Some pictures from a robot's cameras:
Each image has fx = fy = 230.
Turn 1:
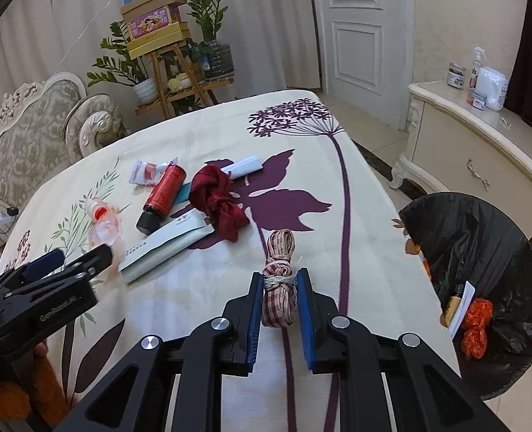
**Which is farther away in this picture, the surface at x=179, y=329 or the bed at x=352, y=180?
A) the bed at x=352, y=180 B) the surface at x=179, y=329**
A)

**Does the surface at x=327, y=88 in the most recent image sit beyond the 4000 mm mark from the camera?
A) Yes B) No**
B)

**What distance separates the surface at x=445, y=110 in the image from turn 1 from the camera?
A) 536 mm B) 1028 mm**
A)

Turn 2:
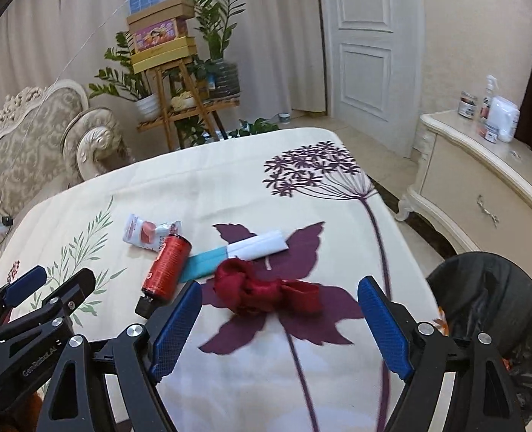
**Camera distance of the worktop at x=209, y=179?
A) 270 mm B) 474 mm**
A)

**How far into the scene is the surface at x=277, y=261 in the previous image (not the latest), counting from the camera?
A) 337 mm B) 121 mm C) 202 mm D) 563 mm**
B)

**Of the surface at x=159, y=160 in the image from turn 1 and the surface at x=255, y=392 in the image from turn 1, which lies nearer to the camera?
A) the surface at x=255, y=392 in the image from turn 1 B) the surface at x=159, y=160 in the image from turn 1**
A)

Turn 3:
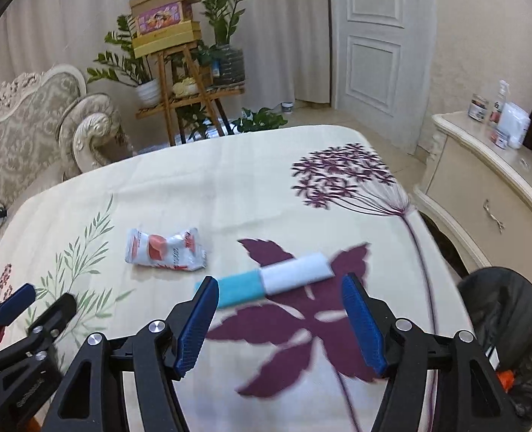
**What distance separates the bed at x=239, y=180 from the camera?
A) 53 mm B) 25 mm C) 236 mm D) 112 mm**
C)

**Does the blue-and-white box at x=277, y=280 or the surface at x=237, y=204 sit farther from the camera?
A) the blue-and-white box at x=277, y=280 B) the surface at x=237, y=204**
B)

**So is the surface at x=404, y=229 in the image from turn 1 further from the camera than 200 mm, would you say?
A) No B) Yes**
A)

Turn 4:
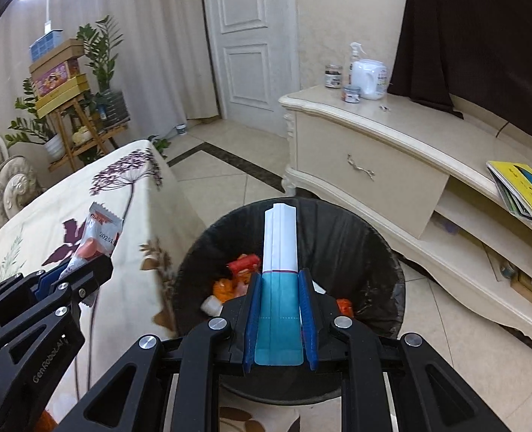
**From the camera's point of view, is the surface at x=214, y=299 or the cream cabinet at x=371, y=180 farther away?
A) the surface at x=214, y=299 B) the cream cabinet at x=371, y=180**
B)

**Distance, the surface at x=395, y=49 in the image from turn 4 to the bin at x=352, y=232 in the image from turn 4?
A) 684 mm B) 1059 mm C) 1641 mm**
B)

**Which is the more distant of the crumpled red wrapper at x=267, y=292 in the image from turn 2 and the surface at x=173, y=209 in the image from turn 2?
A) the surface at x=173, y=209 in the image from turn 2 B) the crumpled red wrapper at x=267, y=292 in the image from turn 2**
A)

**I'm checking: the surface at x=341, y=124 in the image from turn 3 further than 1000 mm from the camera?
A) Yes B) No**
A)

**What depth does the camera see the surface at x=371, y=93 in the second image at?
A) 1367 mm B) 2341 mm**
A)

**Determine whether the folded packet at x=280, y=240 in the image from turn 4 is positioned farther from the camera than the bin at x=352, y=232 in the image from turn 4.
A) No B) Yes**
A)

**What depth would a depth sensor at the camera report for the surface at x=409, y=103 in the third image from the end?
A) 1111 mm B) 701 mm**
A)

